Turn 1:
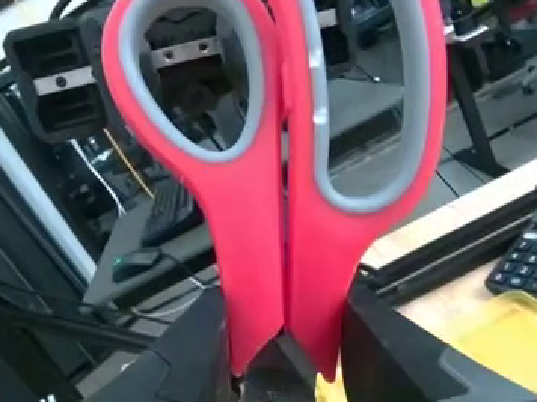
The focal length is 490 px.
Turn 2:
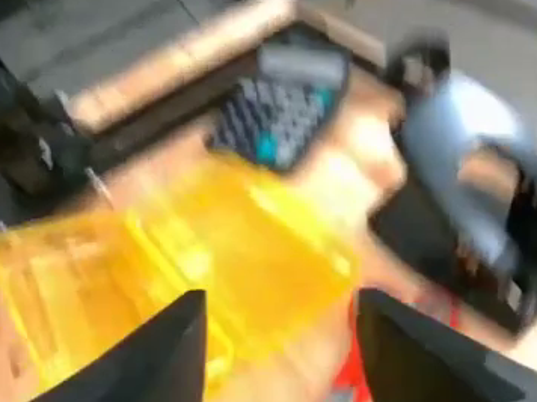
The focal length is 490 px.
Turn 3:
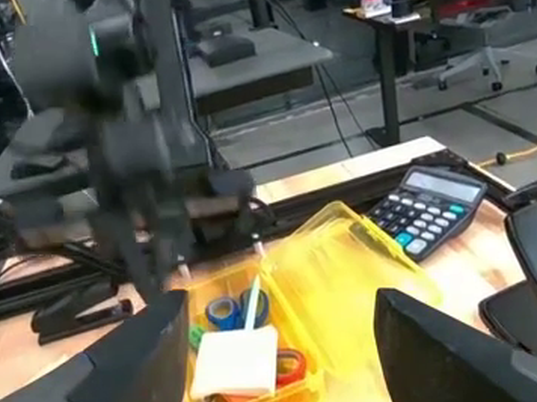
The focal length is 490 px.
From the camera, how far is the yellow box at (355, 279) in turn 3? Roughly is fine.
The distance between the camera and the yellow box at (355, 279) in turn 3 comes out to 570 mm.

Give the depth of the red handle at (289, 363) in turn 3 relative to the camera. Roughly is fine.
The depth of the red handle at (289, 363) in turn 3 is 467 mm.

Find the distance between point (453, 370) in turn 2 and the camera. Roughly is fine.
The distance from the camera to point (453, 370) in turn 2 is 68 mm.

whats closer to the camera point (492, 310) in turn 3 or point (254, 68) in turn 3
Between point (492, 310) in turn 3 and point (254, 68) in turn 3, the lens is nearest to point (492, 310) in turn 3.

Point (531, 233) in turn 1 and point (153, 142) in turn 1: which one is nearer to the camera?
Of point (531, 233) in turn 1 and point (153, 142) in turn 1, the lower depth value goes to point (153, 142) in turn 1.

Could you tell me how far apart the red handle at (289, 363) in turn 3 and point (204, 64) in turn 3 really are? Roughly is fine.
The segment joining the red handle at (289, 363) in turn 3 and point (204, 64) in turn 3 has a length of 871 mm.

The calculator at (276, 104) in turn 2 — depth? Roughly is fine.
Relative to the camera, the calculator at (276, 104) in turn 2 sits at a depth of 517 mm.

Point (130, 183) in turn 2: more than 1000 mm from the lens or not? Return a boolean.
false

